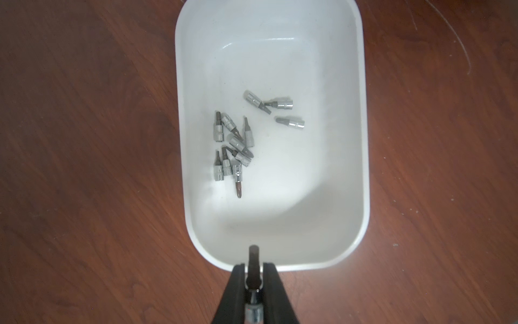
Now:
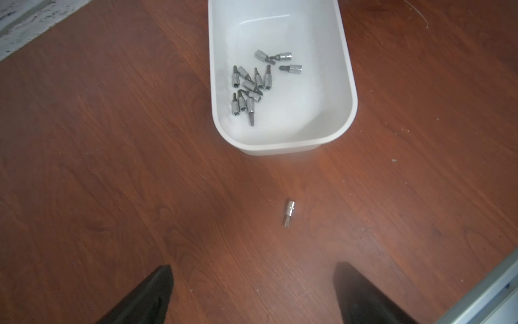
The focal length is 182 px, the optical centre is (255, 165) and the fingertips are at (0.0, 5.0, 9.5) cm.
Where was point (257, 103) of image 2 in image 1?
[245, 167]
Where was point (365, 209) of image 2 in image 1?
[356, 295]
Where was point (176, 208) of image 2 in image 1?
[152, 285]
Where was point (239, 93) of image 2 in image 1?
[223, 152]
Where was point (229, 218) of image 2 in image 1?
[211, 298]
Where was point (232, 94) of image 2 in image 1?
[214, 152]
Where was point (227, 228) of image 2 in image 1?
[209, 309]
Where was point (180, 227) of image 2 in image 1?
[158, 305]
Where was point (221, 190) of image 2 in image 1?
[202, 268]
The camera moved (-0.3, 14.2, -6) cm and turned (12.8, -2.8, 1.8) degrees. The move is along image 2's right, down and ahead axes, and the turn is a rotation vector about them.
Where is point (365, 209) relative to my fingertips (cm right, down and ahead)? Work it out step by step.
In image 1: (356, 295)
Lens distortion: small
With the camera's turn undone = (356, 295) rotated by (-12.8, 2.8, -1.8) degrees = (399, 371)
Parallax in y = 371 − 209 = 162 px
Pixels from centre = 371 − 165 = 206 px
Depth = (focal length × move down − pixels from centre × move ahead) ÷ parallax = (182 × 14.2 − 206 × (-6)) ÷ 162 = (2584.4 − (-1236)) ÷ 162 = 3820.4 ÷ 162 = 23.6 cm
Right of the camera ≈ 14.3 cm
Down from the camera ≈ 5.3 cm
From the fingertips = (right, down, depth) − fingertips = (14.3, 5.3, 23.6) − (0.0, 5.0, 9.5) = (14.3, 0.3, 14.1) cm
Would the fingertips close on that exact spot? no
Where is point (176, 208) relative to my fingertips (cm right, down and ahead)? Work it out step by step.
In image 1: (152, 285)
Lens distortion: small
With the camera's turn undone = (152, 285) rotated by (-12.8, 2.8, -1.8) degrees = (149, 354)
Parallax in y = 354 − 208 = 146 px
Pixels from centre = 354 − 165 = 189 px
Depth = (focal length × move down − pixels from centre × move ahead) ÷ parallax = (182 × 14.2 − 189 × (-6)) ÷ 146 = (2584.4 − (-1134)) ÷ 146 = 3718.4 ÷ 146 = 25.5 cm
Right of the camera ≈ -11.0 cm
Down from the camera ≈ 5.7 cm
From the fingertips = (right, down, depth) − fingertips = (-11.0, 5.7, 25.5) − (0.0, 5.0, 9.5) = (-11.0, 0.7, 16.0) cm
Would the fingertips close on that exact spot? no
